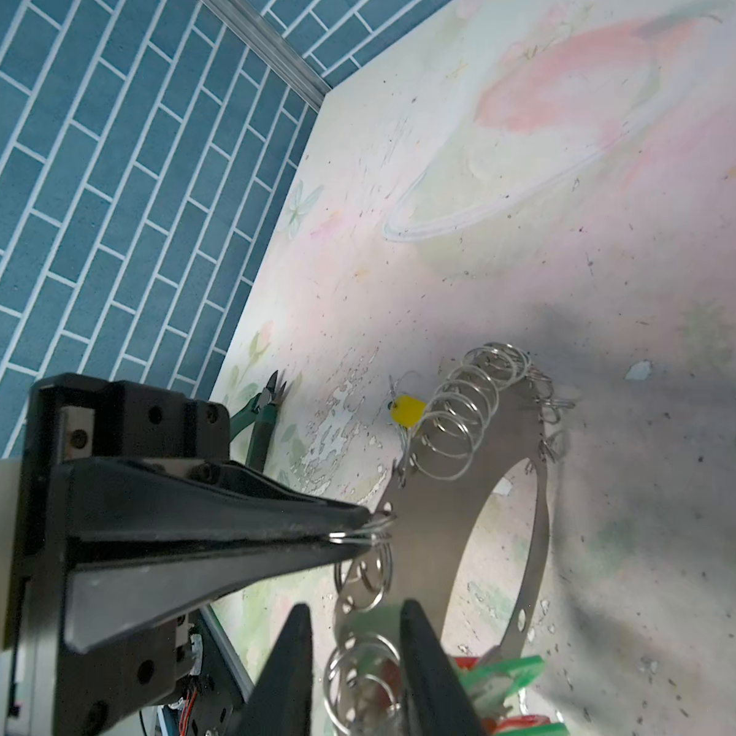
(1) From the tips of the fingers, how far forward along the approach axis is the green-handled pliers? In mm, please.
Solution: 351 mm
